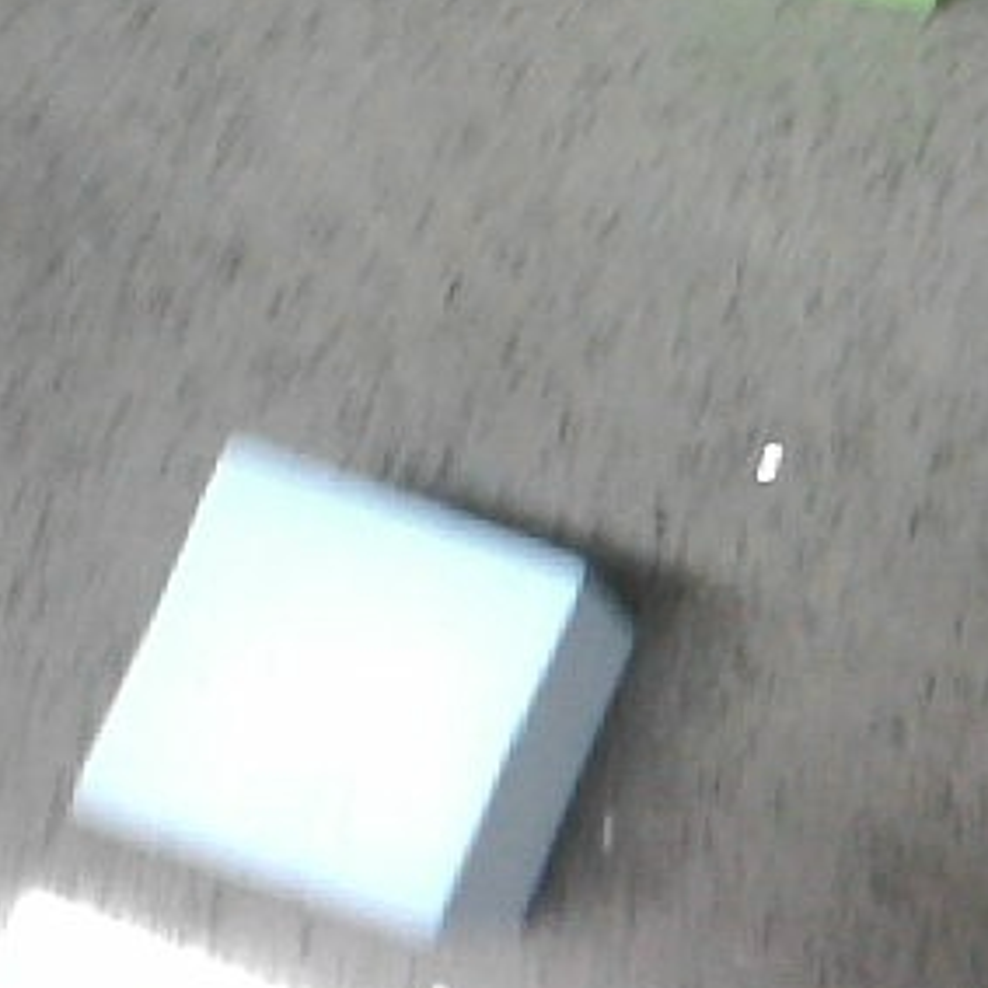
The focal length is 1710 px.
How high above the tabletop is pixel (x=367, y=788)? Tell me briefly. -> It's 0.061 m up.
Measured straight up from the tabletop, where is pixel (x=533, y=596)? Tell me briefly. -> Its height is 0.060 m.
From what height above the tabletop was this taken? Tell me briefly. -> It's 0.305 m up.
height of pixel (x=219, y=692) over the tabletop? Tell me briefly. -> Its height is 0.061 m.
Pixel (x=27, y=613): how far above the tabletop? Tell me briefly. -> Its height is 0.000 m.
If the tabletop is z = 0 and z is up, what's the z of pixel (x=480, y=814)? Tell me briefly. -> Its height is 0.061 m.
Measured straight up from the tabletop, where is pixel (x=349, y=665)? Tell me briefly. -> Its height is 0.061 m.
